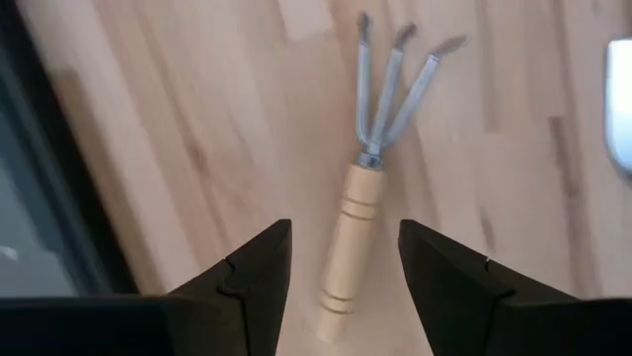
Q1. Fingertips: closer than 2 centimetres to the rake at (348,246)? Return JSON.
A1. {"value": false}

